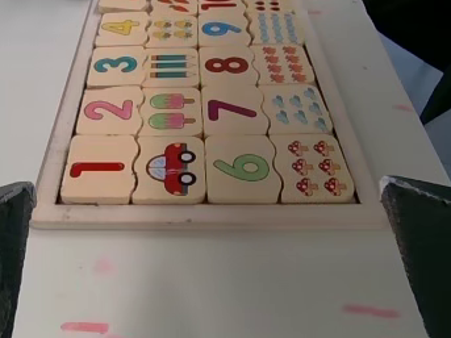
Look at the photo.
Prompt: Is the small tile at pixel (170, 162) more than 0.5 in in width?
[A] No [B] Yes
Response: [B] Yes

